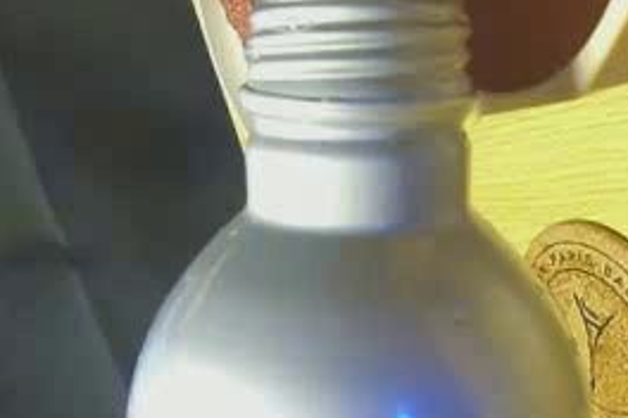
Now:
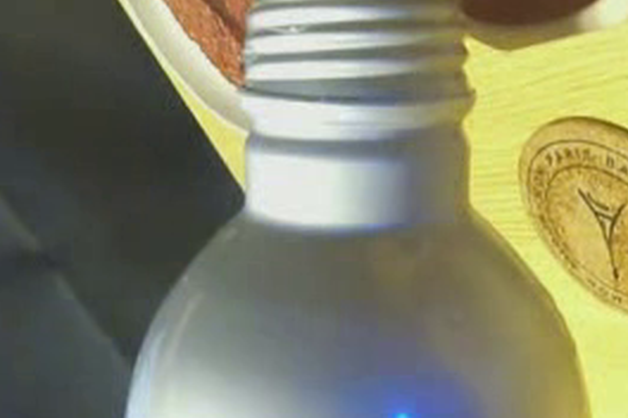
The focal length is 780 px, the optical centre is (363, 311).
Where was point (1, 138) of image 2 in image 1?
[56, 130]
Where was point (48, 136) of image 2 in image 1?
[102, 138]
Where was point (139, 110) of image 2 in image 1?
[195, 132]
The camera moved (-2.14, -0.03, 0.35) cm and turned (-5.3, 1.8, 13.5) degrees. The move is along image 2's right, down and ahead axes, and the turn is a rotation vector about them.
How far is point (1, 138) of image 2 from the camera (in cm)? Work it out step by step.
In image 1: (56, 130)
Lens distortion: too large to triangulate
Depth by eye ≈ 62.7 cm
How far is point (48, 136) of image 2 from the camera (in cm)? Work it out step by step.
In image 1: (102, 138)
Lens distortion: too large to triangulate
Depth by eye ≈ 64.1 cm
